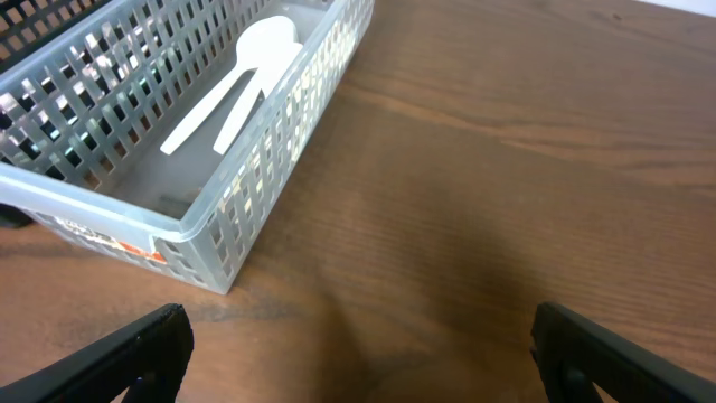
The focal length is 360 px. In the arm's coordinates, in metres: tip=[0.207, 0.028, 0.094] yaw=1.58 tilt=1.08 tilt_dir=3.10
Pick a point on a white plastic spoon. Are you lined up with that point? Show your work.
White plastic spoon: at (266, 77)
Going straight down, the gripper lands at: (336, 398)
Error right in the image: about -0.068 m
Error up in the image: about 0.233 m
Image right, in the arm's axes = (cos(yaw), sin(yaw)) = (cos(1.58), sin(1.58)) = (-0.009, 1.000)
Image up, in the arm's axes = (-sin(yaw), cos(yaw)) = (-1.000, -0.009)
Move = error right * image right + error up * image up = -0.068 * (-0.009, 1.000) + 0.233 * (-1.000, -0.009) = (-0.232, -0.070) m
New position = tip + move = (0.207, 0.028) + (-0.232, -0.070) = (-0.025, -0.042) m
Length of the move = sqrt((-0.232)^2 + (-0.070)^2) = 0.242 m
Lined up (within 0.02 m)? 0.242 >= 0.02, so no
